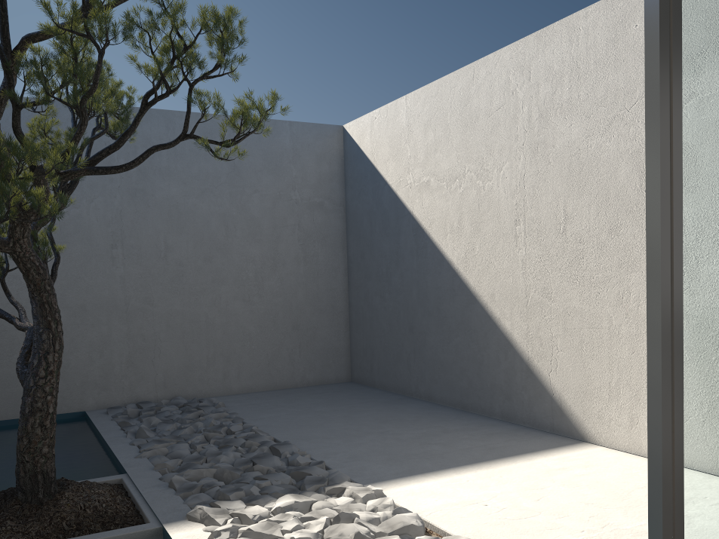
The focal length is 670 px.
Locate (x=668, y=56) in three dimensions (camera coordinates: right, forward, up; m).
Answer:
(0.38, 0.84, 0.26)

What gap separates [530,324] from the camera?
4.74 m

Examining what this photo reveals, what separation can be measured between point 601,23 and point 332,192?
3.53 m

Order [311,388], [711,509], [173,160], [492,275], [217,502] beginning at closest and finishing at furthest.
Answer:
[711,509] < [217,502] < [492,275] < [173,160] < [311,388]

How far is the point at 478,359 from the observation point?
17.3 feet

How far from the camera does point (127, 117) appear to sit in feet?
13.4

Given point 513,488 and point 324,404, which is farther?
point 324,404

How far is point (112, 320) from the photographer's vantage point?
6.07 metres

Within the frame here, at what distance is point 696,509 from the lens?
0.87 meters

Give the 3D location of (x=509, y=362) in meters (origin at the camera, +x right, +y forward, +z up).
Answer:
(1.12, 4.94, -0.70)

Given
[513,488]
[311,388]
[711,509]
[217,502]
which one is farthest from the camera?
[311,388]

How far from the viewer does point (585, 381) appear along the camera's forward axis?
4.29 m

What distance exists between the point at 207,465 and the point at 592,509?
220 cm

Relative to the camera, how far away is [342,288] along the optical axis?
719cm

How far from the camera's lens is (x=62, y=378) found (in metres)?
5.86

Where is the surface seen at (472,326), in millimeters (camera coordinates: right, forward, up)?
(906, 5323, -453)

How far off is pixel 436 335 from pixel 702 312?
4.91m

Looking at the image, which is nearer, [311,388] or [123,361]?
[123,361]

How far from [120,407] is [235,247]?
1869mm

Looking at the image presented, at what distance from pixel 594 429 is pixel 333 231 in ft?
12.2

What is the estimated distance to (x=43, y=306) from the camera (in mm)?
3197

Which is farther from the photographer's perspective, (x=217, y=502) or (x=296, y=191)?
(x=296, y=191)

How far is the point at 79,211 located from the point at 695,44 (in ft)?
19.3
